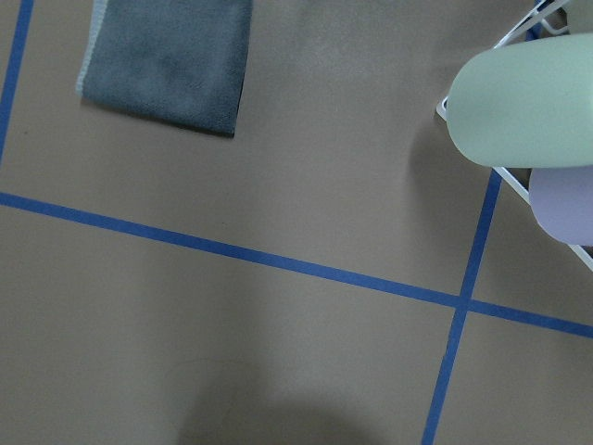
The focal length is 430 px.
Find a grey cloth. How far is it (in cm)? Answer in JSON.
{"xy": [165, 59], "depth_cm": 33.2}
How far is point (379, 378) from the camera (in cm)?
35.6
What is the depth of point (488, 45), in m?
0.341
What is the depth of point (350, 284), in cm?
35.2
